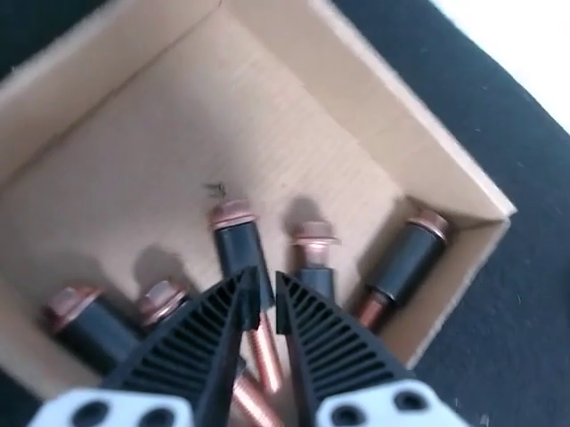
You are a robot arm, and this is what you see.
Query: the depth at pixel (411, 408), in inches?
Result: 3.1 in
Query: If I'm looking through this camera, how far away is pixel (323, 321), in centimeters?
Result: 10.3 cm
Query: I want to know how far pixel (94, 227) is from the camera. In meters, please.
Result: 0.156 m
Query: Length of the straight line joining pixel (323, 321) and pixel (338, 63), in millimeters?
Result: 107 mm
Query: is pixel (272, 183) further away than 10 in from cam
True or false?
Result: false
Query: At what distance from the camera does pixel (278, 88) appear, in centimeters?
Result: 18.7 cm
